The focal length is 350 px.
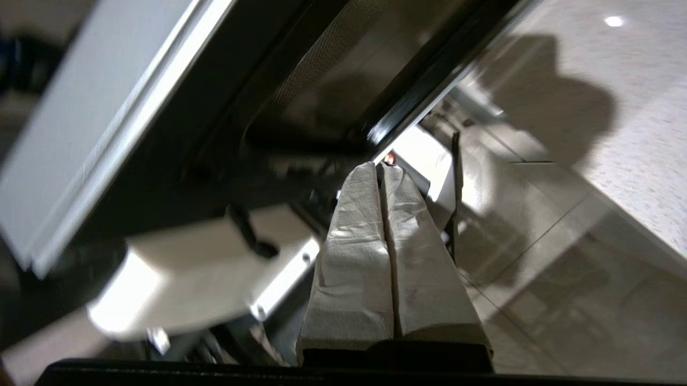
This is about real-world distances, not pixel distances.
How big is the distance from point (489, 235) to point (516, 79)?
771 mm

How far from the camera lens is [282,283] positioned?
0.406 metres

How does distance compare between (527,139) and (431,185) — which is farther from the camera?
(431,185)

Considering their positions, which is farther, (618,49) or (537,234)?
(537,234)

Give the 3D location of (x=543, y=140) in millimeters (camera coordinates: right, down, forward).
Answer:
(177, -48, 304)

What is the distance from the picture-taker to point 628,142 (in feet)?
0.932

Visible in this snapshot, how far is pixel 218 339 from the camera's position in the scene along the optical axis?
42.8cm

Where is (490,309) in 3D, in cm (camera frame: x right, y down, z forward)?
(43.8, 34.6, 102.4)

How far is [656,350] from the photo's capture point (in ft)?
2.914

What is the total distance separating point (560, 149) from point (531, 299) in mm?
835

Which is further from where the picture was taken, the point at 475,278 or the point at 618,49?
the point at 475,278

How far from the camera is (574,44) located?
0.286m

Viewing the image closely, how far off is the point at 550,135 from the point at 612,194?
0.072 metres

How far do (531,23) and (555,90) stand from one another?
61 mm

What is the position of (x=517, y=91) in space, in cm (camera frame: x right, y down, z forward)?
(15.5, -9.2, 30.6)

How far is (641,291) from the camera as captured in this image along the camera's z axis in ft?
2.887

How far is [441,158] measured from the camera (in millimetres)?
864

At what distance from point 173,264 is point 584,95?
0.343 meters

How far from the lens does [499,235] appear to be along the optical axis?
983 mm

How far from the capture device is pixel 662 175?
0.918 feet
